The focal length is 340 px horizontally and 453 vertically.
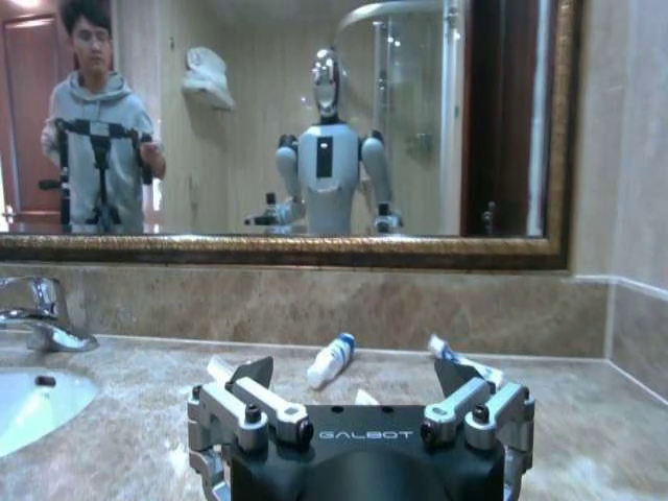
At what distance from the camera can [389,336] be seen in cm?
70.1

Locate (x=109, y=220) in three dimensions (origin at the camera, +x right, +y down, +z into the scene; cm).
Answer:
(-108.5, -13.7, 162.3)

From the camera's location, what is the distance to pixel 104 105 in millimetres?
1608

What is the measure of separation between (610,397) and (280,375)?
0.54 meters

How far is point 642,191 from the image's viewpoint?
580 millimetres

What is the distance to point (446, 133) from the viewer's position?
2.27 meters

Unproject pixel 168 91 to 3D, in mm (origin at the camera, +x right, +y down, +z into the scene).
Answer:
(-1152, -865, 2334)

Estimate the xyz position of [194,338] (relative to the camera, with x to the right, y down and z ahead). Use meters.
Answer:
(-0.316, 0.134, 0.761)

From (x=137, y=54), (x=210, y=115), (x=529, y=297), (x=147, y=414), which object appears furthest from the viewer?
(x=210, y=115)

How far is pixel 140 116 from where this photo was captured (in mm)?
1682

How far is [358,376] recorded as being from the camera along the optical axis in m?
0.61

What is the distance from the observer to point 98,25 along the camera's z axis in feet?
4.99

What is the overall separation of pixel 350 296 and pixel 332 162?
2.936 feet

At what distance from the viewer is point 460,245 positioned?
25.78 inches

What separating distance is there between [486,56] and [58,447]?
1.88 metres

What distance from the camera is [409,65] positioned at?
2.36 m

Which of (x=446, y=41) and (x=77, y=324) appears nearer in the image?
(x=77, y=324)

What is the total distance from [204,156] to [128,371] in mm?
2448

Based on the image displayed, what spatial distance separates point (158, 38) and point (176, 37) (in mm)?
222

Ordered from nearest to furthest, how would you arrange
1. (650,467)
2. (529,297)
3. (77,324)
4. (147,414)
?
(650,467)
(147,414)
(529,297)
(77,324)

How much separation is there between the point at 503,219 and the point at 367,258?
45.27 inches

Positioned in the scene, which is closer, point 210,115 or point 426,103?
point 426,103

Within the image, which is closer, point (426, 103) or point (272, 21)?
point (426, 103)
